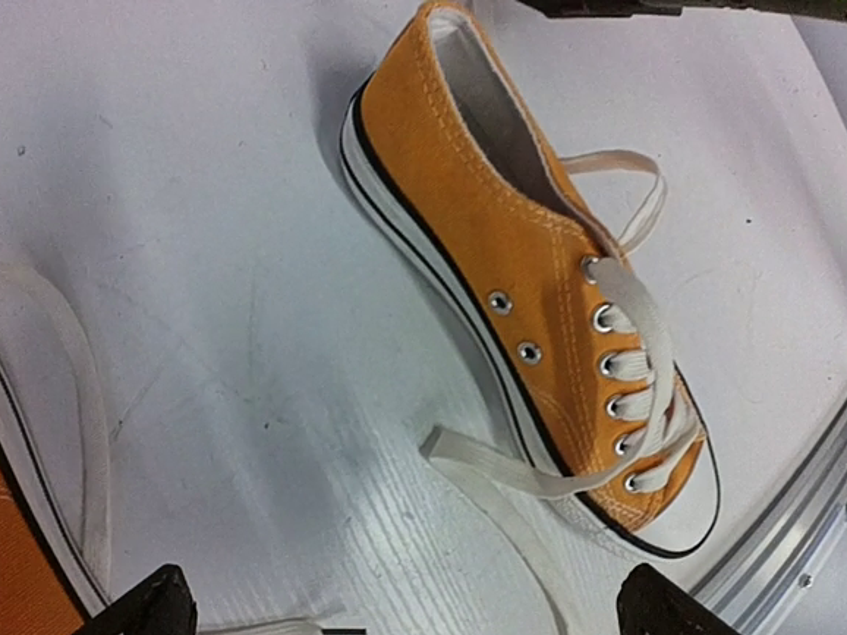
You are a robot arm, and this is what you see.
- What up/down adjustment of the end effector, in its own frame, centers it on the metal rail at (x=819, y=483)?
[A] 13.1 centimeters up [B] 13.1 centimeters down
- [B] 13.1 centimeters down
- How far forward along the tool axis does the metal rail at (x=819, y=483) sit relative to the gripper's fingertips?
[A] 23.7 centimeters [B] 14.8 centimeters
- [B] 14.8 centimeters
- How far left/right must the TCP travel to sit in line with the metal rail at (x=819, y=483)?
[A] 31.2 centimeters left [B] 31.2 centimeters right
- [B] 31.2 centimeters right
